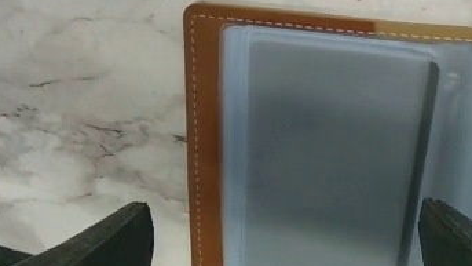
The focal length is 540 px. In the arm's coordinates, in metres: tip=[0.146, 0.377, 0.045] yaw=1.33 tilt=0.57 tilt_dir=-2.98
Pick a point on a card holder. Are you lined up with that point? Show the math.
Card holder: pixel (325, 130)
Spot straight below the gripper: (303, 184)
Gap right in the image ≈ 0.007 m
Gap up in the image ≈ 0.018 m
Image right, in the arm's axes = (cos(yaw), sin(yaw)) = (cos(1.33), sin(1.33)) = (0.238, 0.971)
Image up, in the arm's axes = (-sin(yaw), cos(yaw)) = (-0.971, 0.238)
Move = gap right × image right + gap up × image up = 0.007 × (0.238, 0.971) + 0.018 × (-0.971, 0.238) = (-0.016, 0.011) m
Target = tip + move = (0.146, 0.377) + (-0.016, 0.011) = (0.130, 0.388) m
Length of the move = √((-0.016)² + 0.011²) = 0.019 m
Lined up (within 0.02 m)? 0.019 < 0.02, so yes
